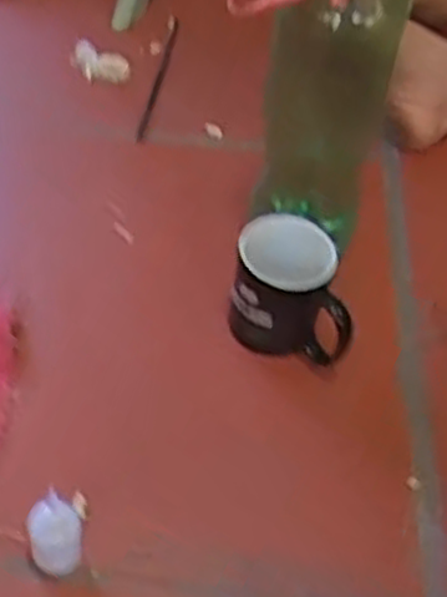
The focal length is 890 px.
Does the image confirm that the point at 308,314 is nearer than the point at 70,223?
Yes

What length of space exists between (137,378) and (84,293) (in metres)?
0.110

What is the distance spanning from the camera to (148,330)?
0.773m

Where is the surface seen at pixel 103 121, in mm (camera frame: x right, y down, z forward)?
(-134, -196, 980)

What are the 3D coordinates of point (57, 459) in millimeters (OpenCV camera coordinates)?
(-132, 128, 696)

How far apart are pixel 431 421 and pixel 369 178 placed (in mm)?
253

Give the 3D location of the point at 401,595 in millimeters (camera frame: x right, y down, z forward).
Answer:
(129, 217, 661)

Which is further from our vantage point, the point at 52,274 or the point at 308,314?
the point at 52,274

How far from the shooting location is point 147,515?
677 mm

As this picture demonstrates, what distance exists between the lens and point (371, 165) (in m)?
0.907

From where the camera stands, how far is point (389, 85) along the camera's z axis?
0.910m

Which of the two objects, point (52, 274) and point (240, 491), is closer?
point (240, 491)

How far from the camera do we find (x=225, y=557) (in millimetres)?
660

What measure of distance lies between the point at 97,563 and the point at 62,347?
19.9 cm

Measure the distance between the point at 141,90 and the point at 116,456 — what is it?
46.9 centimetres

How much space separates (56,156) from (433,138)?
41.4 cm

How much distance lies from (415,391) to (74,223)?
365 millimetres

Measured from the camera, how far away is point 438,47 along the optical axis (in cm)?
92.2

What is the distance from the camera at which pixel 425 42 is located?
35.65 inches

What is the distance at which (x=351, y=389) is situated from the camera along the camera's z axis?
2.585 ft

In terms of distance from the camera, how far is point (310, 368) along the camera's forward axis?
787 mm
